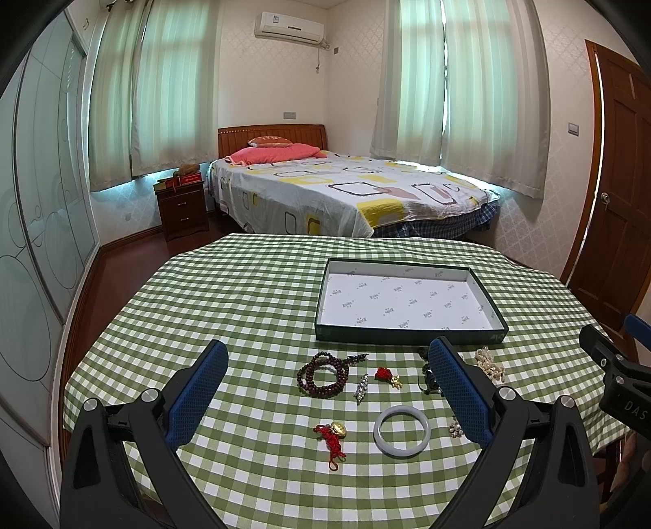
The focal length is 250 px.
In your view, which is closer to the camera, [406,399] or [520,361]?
[406,399]

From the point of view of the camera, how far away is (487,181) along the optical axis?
1.470 meters

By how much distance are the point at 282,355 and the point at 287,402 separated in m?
0.082

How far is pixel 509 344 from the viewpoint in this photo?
350mm

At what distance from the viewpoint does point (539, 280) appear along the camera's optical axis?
21.11 inches

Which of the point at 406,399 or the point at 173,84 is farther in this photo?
the point at 173,84

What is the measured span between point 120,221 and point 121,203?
0.186 m

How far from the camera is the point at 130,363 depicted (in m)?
0.291

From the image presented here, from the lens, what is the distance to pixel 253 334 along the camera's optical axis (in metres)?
0.384

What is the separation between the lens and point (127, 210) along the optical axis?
1.799 m

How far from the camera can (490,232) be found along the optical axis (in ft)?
5.494

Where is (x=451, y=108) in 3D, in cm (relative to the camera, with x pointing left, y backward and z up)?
(-96.4, -147.9, 129.5)

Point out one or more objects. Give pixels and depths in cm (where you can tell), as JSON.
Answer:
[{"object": "counter", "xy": [244, 293], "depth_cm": 47.4}, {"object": "red-and-gold charm", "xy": [386, 376], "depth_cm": 30.9}, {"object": "pale bangle", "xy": [402, 431]}, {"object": "dark red bead bracelet", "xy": [323, 374]}, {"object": "small silver brooch", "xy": [361, 389], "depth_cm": 29.2}]

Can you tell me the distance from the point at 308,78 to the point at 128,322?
3.187 meters

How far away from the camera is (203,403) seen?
0.081 meters

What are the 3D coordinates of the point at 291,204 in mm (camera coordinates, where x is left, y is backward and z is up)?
(165, -1061, 297)

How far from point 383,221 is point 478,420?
32.56 inches

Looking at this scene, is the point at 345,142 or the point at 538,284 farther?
the point at 345,142
